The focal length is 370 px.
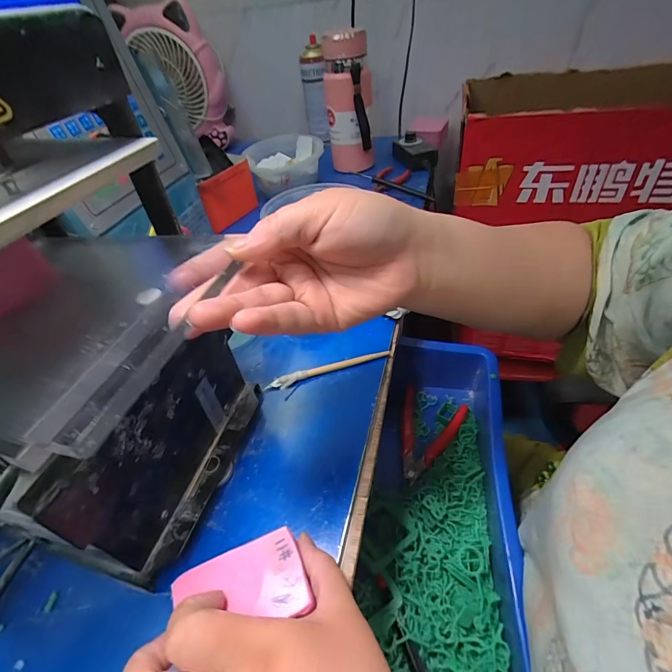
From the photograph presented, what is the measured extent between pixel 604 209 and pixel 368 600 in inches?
24.33

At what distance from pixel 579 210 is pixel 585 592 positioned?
57.2 cm

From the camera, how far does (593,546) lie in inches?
7.12

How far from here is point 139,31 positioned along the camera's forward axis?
2.303 ft

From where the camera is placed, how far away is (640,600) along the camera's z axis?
0.523 feet

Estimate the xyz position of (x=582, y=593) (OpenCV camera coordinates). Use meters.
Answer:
(0.115, 0.120, 0.174)

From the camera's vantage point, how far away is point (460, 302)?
0.766 feet

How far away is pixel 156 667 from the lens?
16.9cm

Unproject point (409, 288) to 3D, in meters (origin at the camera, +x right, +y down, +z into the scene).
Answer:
(0.040, -0.026, 0.202)

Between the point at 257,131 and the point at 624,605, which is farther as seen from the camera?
the point at 257,131

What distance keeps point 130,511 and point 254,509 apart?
8.2 centimetres

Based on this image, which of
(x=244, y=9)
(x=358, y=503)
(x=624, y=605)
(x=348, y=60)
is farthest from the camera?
(x=244, y=9)

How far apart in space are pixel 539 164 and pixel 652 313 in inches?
15.24

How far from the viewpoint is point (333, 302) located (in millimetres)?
205

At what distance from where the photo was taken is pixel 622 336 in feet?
0.885

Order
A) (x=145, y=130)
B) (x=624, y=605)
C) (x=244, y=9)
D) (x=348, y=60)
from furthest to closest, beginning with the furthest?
(x=244, y=9)
(x=348, y=60)
(x=145, y=130)
(x=624, y=605)

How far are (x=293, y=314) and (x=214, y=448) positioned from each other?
0.153 metres

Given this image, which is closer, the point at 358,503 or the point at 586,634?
the point at 586,634

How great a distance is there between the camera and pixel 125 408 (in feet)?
0.445

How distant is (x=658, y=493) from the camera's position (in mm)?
172

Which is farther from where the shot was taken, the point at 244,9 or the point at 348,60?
the point at 244,9

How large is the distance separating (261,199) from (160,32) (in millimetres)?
404

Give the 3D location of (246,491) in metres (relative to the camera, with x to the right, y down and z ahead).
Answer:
(-0.065, 0.114, 0.272)
